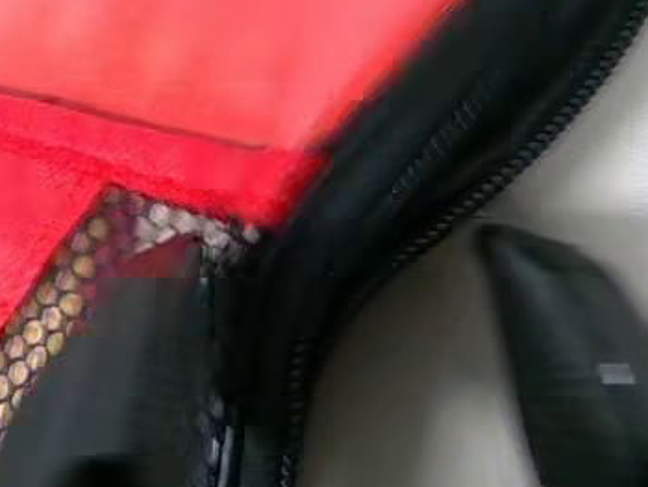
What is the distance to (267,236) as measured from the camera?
0.303 feet

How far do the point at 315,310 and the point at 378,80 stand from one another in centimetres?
3.2

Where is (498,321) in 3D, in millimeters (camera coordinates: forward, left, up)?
(93, -21, -9)

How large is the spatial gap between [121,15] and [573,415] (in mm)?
94

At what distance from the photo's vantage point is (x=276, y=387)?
9.5 centimetres

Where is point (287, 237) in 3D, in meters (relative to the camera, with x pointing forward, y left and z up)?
(0.092, 0.005, 0.001)

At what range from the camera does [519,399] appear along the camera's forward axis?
89 millimetres

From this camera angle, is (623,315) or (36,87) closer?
(623,315)

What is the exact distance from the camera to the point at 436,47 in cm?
9.7

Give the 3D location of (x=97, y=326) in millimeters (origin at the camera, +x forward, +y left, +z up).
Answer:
(74, 23, -8)

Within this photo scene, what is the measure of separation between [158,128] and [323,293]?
0.119 feet

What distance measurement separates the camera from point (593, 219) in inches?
4.35

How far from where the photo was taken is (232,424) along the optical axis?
9.6cm

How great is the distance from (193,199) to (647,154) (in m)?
0.067

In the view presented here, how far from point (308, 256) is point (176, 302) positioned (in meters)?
0.020

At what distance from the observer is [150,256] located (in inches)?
3.48

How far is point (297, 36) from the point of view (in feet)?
0.348

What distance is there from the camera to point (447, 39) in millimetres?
97

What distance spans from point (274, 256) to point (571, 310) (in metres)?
0.035

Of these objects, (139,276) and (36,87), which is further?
(36,87)

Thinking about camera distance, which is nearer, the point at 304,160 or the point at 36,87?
the point at 304,160
